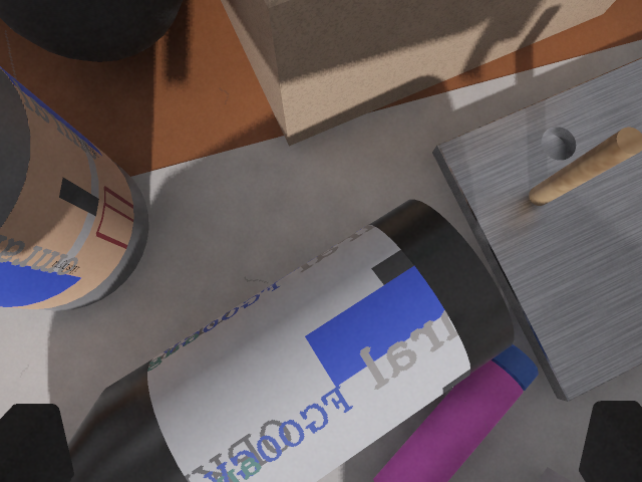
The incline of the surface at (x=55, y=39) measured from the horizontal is 88°.
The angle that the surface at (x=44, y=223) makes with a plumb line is 0°.
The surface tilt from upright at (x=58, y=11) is 26°.
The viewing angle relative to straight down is 10°.
